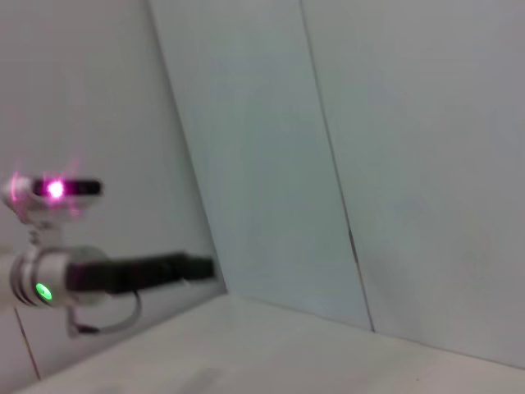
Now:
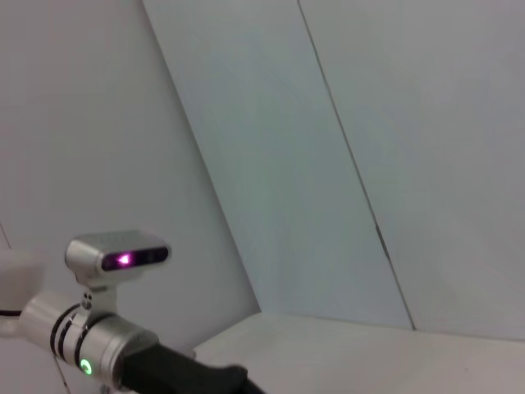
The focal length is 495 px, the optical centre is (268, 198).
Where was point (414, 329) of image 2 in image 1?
[373, 331]
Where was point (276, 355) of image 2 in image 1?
[240, 341]
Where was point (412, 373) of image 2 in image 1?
[367, 374]
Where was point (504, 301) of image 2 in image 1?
[459, 317]
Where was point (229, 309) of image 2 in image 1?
[196, 288]
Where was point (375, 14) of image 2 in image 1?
[372, 29]
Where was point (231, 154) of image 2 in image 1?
[213, 138]
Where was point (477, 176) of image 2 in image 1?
[450, 201]
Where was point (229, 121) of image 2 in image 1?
[214, 105]
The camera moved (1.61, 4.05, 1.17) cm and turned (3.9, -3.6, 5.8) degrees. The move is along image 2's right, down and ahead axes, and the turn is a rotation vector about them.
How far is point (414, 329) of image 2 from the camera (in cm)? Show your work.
Match in image 1: (373, 331)
Lens distortion: small
Corrected for the turn = (373, 331) rotated by (-3.9, 3.6, -5.8) degrees = (424, 357)
Shift in y = 357 − 329 = 28 px
Pixels from centre = 357 − 198 = 159 px
Depth = (focal length × move down − pixels from centre × move ahead) / shift = (495 × 4.05 − 159 × 1.17) / 28 = (2004.75 − 186.03) / 28 = 1818.72 / 28 = 65.0 cm
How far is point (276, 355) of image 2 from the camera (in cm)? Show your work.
Match in image 1: (240, 341)
Lens distortion: small
Corrected for the turn = (240, 341) rotated by (-3.9, 3.6, -5.8) degrees = (287, 379)
Shift in y = 379 − 355 = 24 px
Pixels from centre = 379 − 198 = 181 px
Depth = (focal length × move down − pixels from centre × move ahead) / shift = (495 × 4.05 − 181 × 1.17) / 24 = (2004.75 − 211.77) / 24 = 1792.98 / 24 = 74.7 cm
